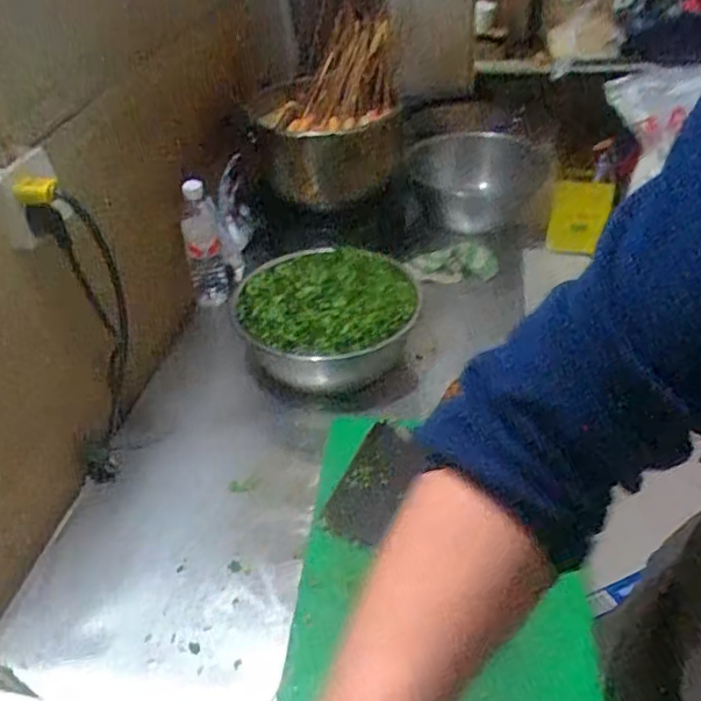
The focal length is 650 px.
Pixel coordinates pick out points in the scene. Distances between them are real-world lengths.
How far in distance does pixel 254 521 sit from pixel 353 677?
0.548m

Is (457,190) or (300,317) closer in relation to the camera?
(300,317)

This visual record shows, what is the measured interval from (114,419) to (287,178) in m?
0.552

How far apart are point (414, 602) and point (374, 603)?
0.072ft

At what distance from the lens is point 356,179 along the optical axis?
4.232 feet

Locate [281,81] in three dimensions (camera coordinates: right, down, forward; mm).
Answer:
(-122, -479, 1150)

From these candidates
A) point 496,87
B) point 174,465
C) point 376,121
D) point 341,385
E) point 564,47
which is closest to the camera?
point 174,465

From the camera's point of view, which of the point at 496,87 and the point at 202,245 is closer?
the point at 202,245

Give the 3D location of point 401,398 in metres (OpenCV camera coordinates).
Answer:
(0.081, 0.075, 1.034)

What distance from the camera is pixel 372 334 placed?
3.105ft

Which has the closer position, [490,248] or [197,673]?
[197,673]

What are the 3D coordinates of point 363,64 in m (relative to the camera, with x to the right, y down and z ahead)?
(0.023, -0.521, 1.177)

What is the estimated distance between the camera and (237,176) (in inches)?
48.56

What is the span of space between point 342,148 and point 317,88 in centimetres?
12.1

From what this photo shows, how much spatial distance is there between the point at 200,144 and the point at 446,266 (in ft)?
1.627

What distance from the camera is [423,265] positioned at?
1227 millimetres

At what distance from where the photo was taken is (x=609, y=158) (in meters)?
2.412

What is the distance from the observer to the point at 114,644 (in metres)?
0.736

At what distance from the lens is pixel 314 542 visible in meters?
0.799

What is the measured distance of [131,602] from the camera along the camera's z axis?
77.2 cm

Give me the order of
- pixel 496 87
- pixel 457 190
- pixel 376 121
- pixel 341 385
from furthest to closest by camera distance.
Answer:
pixel 496 87
pixel 457 190
pixel 376 121
pixel 341 385

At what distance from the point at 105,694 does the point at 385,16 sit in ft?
3.749

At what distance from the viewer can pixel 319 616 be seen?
2.331 feet
